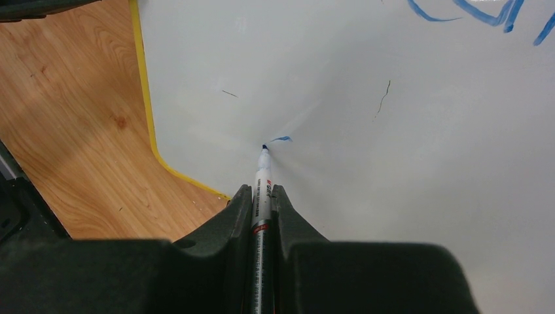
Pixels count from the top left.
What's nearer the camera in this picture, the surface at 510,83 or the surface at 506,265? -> The surface at 510,83.
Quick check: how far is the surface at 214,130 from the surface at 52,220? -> 0.231m.
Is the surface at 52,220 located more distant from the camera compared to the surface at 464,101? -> Yes.
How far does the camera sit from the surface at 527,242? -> 0.159m.
